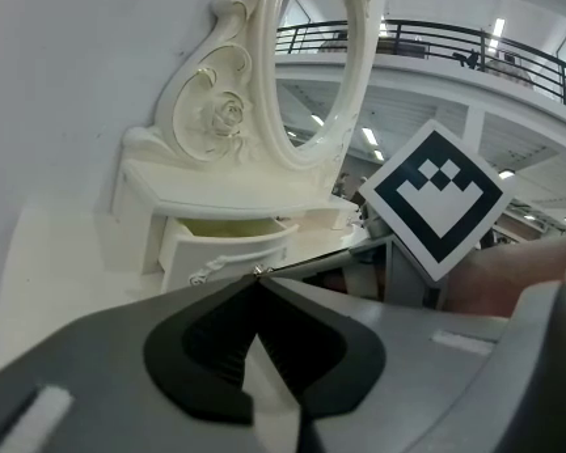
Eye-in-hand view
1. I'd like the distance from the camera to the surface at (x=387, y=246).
roughly 0.103 metres
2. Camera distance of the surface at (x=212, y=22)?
roughly 0.182 metres
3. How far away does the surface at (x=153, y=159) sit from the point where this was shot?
roughly 0.208 metres
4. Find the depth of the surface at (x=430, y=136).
roughly 0.096 metres
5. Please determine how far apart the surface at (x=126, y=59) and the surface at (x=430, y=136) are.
roughly 0.313 metres
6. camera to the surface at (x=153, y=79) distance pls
roughly 0.176 metres
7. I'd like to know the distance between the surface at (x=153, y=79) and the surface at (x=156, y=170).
roughly 0.128 metres
